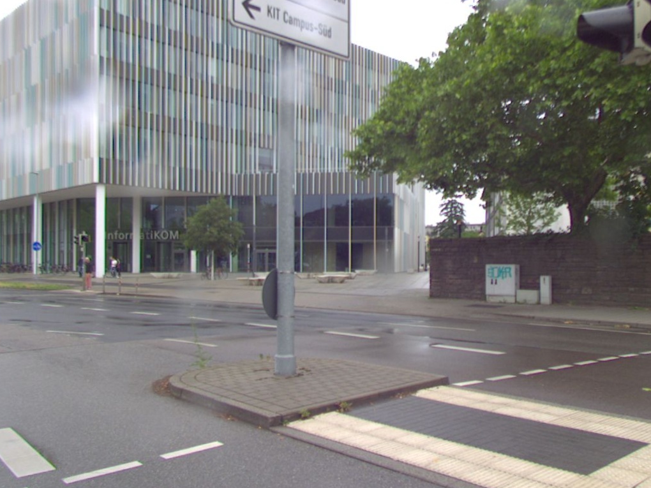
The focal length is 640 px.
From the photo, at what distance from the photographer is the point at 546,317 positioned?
1813 centimetres

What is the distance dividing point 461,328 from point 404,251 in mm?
58099

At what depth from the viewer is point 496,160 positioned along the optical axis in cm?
1912

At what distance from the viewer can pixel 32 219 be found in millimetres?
78883

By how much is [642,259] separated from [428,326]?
839 centimetres

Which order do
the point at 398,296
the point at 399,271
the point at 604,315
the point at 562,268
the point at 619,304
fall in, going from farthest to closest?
the point at 399,271 > the point at 398,296 > the point at 562,268 > the point at 619,304 > the point at 604,315

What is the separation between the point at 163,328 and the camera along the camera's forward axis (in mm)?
14360

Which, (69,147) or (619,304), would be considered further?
(69,147)

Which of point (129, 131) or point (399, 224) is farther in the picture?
point (399, 224)

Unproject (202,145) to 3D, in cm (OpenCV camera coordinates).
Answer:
(-1217, -952, 6394)

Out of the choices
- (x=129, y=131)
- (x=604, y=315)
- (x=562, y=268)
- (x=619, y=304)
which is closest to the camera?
(x=604, y=315)

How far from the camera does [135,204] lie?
6707 cm

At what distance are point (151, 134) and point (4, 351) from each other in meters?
52.1

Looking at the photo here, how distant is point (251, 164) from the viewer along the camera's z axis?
68.1 metres

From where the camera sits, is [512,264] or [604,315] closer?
[604,315]

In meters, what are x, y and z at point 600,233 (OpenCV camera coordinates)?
(8.90, -0.32, 20.25)

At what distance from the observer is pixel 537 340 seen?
40.7 ft

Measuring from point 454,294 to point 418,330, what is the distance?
1045cm

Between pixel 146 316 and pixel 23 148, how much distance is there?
5703 centimetres

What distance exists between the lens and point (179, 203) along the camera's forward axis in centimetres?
7142

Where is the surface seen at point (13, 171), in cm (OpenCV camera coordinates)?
(-3354, -751, 7019)

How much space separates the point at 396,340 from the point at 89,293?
28692 mm

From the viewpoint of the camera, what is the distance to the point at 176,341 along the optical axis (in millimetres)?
11659
